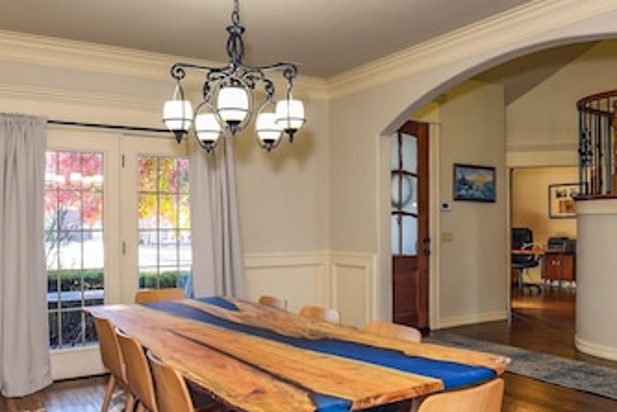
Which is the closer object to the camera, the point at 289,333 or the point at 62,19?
the point at 289,333

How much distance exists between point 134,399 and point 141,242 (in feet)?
7.21

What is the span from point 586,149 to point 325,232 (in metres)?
2.71

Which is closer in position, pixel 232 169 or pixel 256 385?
pixel 256 385

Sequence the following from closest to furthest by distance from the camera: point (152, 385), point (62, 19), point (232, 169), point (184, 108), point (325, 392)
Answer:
1. point (325, 392)
2. point (152, 385)
3. point (184, 108)
4. point (62, 19)
5. point (232, 169)

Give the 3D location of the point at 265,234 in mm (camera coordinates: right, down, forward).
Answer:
(-427, 292, 5697)

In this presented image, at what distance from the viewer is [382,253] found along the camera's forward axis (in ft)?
17.9

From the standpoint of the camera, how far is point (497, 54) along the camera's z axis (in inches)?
171

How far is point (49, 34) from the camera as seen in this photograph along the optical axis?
447cm

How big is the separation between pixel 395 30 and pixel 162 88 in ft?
6.72

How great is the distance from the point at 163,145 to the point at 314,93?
1680 mm

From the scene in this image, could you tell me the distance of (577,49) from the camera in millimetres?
7478

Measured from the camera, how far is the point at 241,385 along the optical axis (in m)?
1.86

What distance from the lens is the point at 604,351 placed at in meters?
5.31

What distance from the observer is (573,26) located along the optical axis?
12.8ft

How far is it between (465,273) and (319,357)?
533cm

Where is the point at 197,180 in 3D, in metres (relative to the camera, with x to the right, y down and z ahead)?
(-0.99, -0.21, 5.16)

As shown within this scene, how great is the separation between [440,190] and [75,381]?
14.7 feet

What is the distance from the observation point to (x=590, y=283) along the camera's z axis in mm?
5498

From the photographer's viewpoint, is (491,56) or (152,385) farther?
(491,56)

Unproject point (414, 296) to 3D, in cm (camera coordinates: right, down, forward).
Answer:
(118, 103, 662)

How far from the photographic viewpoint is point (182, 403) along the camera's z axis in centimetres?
190

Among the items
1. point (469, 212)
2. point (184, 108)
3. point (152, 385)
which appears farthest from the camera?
point (469, 212)
